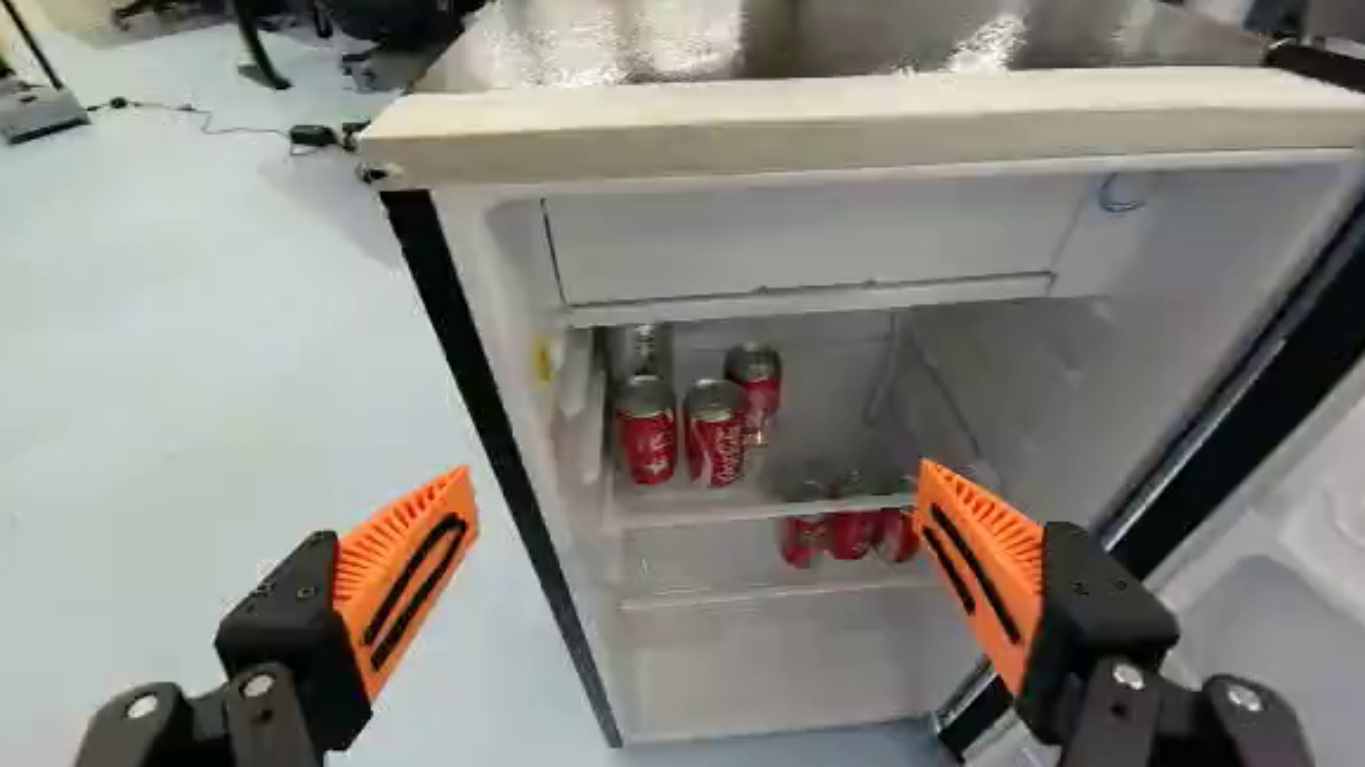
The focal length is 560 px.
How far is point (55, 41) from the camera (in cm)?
432.2
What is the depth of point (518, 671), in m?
0.788
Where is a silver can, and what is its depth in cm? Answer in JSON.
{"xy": [638, 350], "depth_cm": 54.4}
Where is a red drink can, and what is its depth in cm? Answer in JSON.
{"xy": [643, 397], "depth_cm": 52.2}
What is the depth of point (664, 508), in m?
0.560
